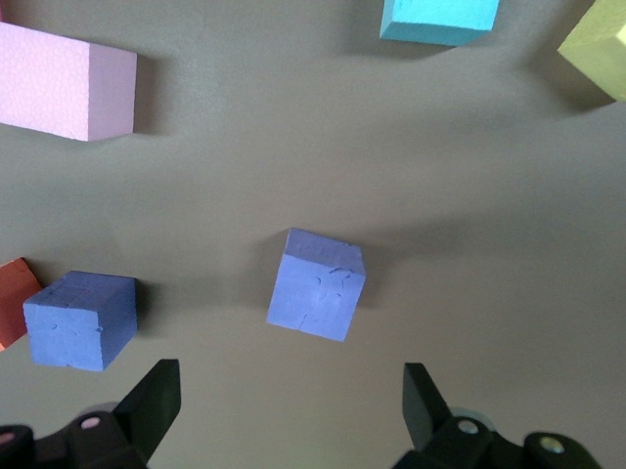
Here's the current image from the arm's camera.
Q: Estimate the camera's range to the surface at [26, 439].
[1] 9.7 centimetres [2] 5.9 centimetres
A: [1]
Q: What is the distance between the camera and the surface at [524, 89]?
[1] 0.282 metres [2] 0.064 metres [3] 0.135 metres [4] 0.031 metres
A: [1]
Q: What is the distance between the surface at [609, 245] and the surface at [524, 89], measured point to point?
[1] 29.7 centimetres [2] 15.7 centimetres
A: [2]
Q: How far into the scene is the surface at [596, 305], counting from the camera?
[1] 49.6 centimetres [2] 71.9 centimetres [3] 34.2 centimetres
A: [3]
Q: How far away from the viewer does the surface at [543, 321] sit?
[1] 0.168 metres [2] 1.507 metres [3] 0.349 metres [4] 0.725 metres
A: [3]
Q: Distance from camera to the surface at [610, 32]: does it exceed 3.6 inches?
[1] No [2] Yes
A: [2]
